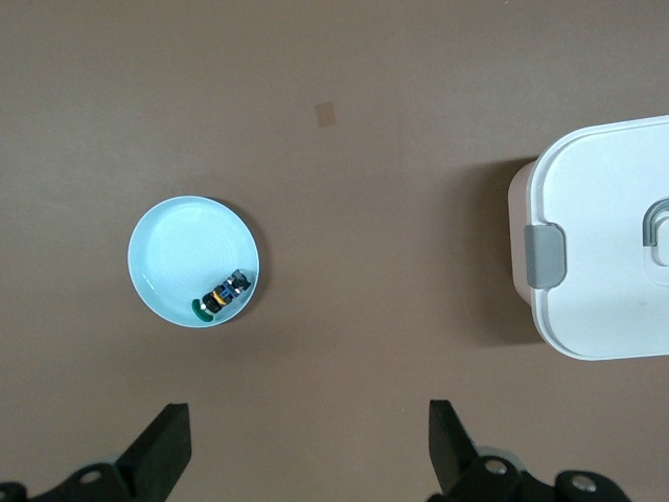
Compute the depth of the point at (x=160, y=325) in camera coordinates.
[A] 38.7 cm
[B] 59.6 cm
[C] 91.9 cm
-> [B]
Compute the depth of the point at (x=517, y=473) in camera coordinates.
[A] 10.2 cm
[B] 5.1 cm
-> [A]
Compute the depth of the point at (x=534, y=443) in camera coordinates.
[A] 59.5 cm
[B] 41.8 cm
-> [A]
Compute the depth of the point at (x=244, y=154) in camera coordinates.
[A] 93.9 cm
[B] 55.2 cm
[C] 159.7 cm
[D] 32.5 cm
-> [B]
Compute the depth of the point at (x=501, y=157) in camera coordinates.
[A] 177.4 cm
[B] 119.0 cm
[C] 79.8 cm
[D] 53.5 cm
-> [D]
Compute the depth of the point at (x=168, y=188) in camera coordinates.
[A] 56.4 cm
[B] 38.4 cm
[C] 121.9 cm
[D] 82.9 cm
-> [A]
